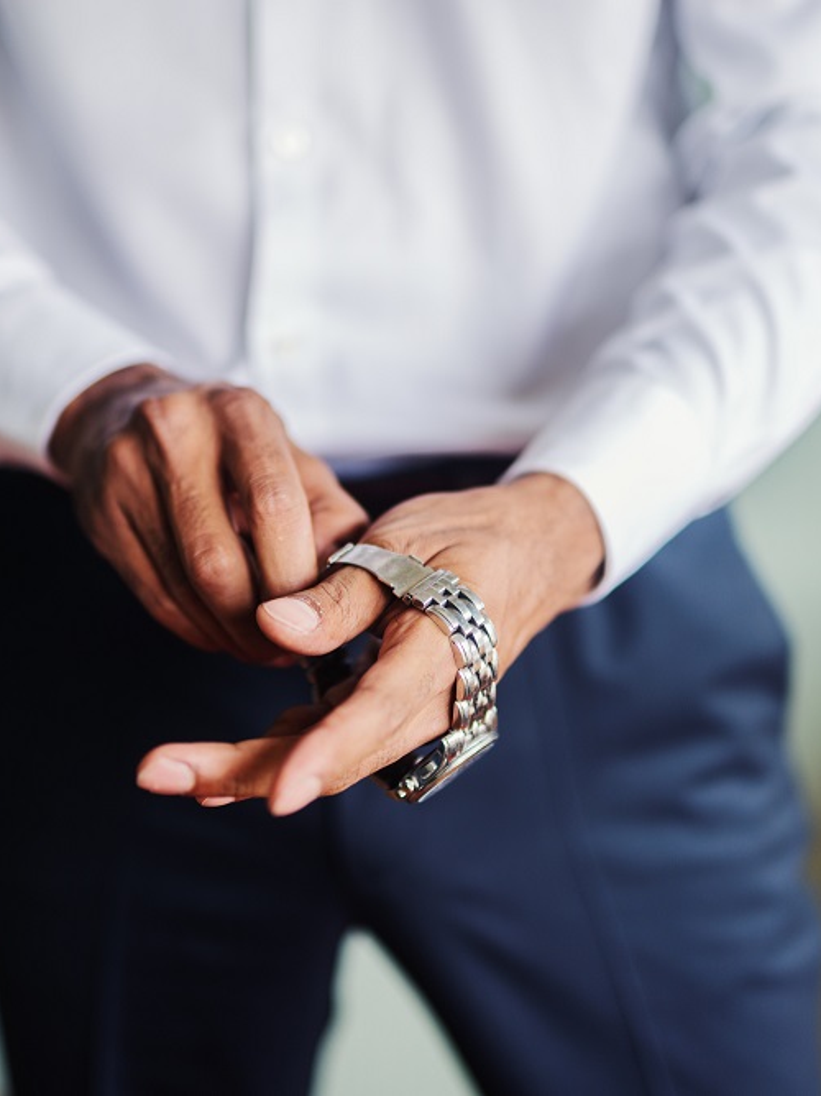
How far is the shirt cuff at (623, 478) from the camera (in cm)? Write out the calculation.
Edges: (663, 385), (579, 604)
Real span ≈ 9.8 cm
Span in pixels = √((663 - 579)² + (604 - 385)²) = 235 px
Focal length ≈ 2280 px
Depth = focal length × real span / span in pixels = 2280 × 9.8 / 235 = 95.1 cm
